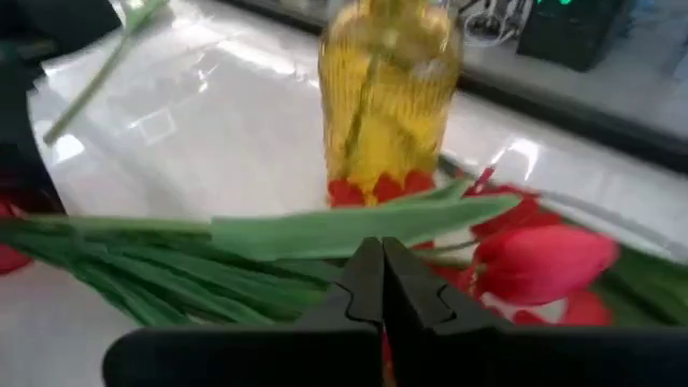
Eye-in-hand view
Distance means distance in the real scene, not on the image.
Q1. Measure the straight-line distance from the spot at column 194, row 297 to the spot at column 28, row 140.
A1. ~11.9 cm.

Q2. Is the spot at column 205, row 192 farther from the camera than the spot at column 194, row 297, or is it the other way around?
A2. The spot at column 205, row 192.

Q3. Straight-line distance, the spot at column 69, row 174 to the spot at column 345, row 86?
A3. ~20.5 cm.

